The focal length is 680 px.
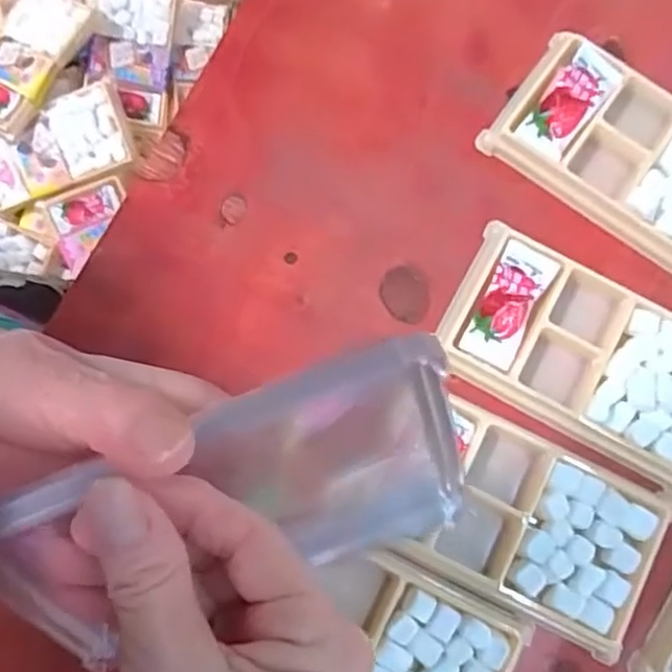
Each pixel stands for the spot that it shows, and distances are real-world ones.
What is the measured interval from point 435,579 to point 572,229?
7.20 inches

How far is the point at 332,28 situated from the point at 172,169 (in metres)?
0.113

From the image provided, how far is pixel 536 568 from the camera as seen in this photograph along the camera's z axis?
0.294 metres

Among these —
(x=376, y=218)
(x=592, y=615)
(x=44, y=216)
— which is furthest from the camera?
(x=44, y=216)

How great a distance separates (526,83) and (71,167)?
38.9cm

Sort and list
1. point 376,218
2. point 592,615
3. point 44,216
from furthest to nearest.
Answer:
point 44,216 → point 376,218 → point 592,615

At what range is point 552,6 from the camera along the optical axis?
1.269ft

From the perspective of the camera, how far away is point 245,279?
1.091 feet

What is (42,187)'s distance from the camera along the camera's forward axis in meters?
0.587

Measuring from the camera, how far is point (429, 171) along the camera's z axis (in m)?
0.356

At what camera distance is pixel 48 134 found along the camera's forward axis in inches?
22.82

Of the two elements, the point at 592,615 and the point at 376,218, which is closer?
the point at 592,615

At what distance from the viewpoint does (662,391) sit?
12.65 inches

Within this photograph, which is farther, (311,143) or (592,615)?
(311,143)

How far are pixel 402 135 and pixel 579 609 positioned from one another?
241 millimetres

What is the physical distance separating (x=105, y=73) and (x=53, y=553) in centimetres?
52.1

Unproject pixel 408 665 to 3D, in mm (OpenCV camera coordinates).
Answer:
(30, 143, 283)

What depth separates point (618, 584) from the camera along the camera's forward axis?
0.298 m

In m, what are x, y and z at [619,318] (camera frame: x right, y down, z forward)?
(0.133, -0.006, 0.333)

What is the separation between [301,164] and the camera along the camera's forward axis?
0.353m

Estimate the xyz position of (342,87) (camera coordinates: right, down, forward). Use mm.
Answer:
(2, -125, 366)

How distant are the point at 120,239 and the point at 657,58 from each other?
0.999 ft
